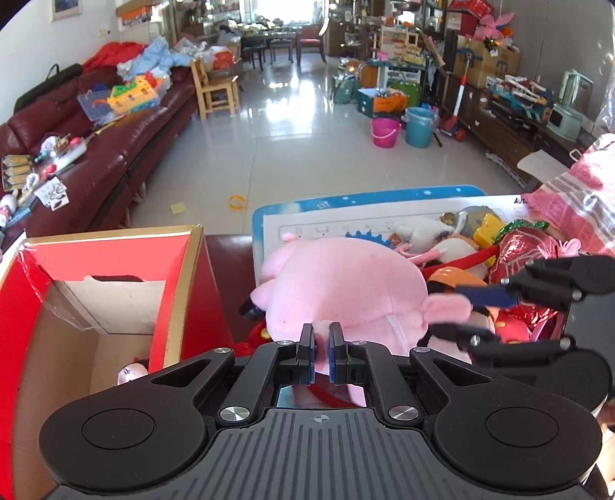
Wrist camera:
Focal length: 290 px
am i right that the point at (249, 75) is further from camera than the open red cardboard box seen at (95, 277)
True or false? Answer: true
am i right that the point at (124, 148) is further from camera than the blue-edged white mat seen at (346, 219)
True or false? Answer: true
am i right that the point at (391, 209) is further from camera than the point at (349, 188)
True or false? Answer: false
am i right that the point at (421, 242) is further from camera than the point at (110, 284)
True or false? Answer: true
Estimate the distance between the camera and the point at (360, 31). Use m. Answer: 2.272
